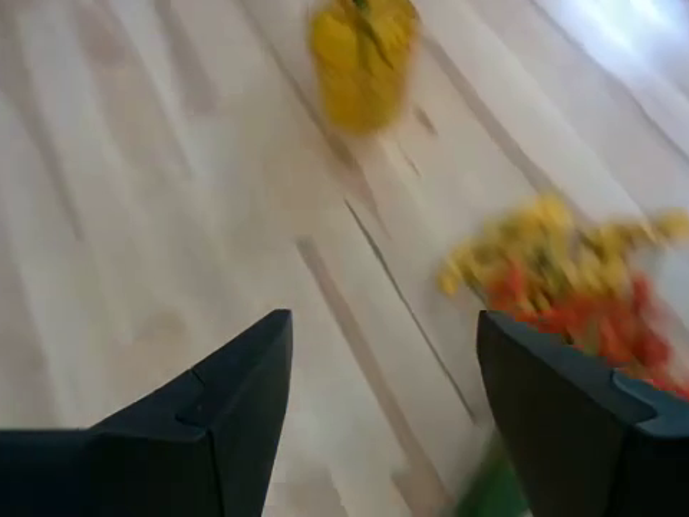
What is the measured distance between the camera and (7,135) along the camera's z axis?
1.192 feet

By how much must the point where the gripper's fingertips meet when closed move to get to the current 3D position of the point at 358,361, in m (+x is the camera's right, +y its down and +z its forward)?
(-0.004, 0.046, 0.179)

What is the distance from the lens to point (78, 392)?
0.29 m

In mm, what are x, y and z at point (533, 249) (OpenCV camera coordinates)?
(116, -6, 283)

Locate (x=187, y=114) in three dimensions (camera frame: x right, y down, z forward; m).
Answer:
(-0.122, -0.112, 0.360)

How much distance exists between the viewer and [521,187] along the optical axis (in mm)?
322

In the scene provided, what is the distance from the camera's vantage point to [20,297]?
316 millimetres

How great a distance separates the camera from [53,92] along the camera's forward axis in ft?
1.23

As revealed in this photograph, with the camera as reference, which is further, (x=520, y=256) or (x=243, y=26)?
(x=243, y=26)

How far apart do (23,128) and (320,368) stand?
30.3 centimetres

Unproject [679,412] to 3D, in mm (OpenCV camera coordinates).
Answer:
(45, 21, 60)

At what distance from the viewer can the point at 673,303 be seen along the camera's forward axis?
28.8 cm

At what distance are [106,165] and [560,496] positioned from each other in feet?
1.19

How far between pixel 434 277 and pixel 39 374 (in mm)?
261

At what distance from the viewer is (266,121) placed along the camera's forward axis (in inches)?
13.91

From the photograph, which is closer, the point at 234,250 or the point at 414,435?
the point at 414,435

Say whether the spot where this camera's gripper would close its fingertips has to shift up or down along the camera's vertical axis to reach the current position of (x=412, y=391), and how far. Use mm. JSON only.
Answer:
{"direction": "down", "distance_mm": 63}

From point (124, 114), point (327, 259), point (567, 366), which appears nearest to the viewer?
point (567, 366)

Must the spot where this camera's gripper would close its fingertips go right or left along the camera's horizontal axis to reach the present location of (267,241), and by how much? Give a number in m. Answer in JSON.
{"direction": "left", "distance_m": 0.065}

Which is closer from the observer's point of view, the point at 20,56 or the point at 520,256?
the point at 520,256

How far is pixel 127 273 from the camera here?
31.8cm

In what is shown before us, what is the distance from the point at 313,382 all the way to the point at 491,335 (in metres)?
0.20

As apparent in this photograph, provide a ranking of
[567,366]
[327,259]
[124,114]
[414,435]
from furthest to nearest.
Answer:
1. [124,114]
2. [327,259]
3. [414,435]
4. [567,366]

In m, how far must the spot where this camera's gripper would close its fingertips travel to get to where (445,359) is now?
0.19

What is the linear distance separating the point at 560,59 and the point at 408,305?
0.23 metres

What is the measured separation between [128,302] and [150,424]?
0.28m

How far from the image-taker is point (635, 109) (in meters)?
0.34
